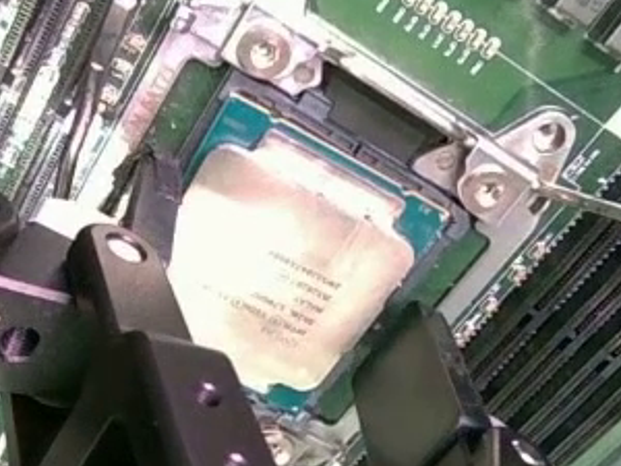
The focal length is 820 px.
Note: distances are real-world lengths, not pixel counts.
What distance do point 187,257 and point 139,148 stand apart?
2.1 centimetres

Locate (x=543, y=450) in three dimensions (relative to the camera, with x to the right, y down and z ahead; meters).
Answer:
(0.051, 0.048, 0.182)

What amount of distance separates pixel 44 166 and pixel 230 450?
0.279ft

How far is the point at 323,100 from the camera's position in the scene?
14.6cm

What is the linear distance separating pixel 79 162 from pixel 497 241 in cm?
7.9

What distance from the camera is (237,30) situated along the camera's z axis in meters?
0.14

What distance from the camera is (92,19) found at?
0.14 meters

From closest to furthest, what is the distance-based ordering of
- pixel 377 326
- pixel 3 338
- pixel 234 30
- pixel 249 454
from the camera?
1. pixel 249 454
2. pixel 3 338
3. pixel 234 30
4. pixel 377 326

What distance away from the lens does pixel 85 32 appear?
0.14 metres

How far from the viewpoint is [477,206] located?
0.501 feet

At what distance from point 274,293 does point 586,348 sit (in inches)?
2.60

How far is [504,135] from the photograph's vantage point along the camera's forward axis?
15.2 centimetres

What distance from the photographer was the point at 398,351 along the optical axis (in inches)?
6.09

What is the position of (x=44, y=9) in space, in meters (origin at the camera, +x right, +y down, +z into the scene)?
(-0.044, -0.037, 0.135)

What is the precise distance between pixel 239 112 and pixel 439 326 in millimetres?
53

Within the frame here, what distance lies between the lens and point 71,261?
113 millimetres

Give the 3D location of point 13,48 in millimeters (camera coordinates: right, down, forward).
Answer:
(-50, -31, 137)

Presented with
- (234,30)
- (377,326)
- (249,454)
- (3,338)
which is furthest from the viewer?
(377,326)

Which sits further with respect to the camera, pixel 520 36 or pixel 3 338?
pixel 520 36

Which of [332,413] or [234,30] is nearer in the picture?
[234,30]

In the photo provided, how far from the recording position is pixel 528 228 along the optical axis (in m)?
0.16

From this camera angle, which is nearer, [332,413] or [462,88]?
[462,88]

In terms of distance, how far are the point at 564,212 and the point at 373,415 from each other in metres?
0.05
